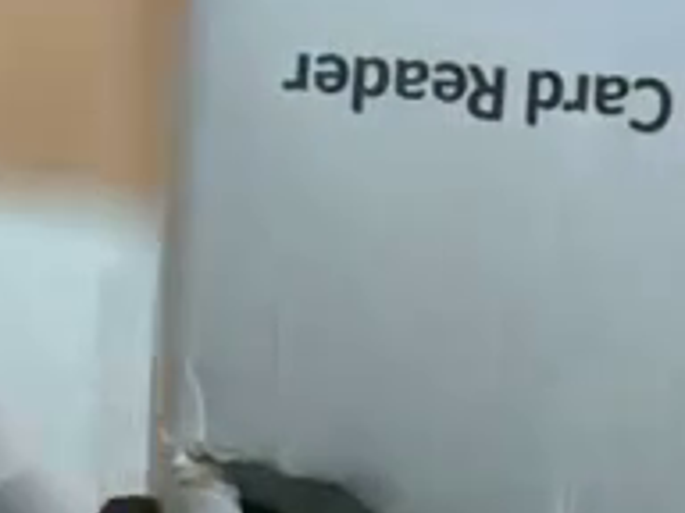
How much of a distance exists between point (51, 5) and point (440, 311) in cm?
18.6

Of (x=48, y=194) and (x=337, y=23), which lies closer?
(x=337, y=23)

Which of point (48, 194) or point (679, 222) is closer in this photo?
point (679, 222)

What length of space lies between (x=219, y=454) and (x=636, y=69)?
49 mm

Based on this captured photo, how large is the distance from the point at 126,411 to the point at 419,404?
137mm

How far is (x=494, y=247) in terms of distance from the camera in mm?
105

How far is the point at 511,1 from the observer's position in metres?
0.107

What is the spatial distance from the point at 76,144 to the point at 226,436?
0.164 meters

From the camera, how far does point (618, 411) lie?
4.24 inches

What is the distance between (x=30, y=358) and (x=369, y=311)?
137 mm

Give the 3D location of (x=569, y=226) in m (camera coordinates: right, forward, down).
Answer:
(0.019, 0.107, -0.002)

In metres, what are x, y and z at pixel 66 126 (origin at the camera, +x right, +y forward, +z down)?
(-0.060, 0.251, -0.029)

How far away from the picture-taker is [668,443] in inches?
4.29

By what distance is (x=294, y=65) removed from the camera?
0.102 metres

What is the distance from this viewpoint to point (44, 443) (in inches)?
8.53

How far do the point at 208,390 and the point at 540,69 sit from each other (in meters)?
0.040

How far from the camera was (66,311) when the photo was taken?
0.758 feet

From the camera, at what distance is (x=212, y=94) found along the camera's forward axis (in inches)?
3.93

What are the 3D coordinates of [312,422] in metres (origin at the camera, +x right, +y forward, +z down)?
(-0.003, 0.100, 0.014)

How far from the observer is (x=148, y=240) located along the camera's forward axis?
0.249 meters

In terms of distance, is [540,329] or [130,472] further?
[130,472]
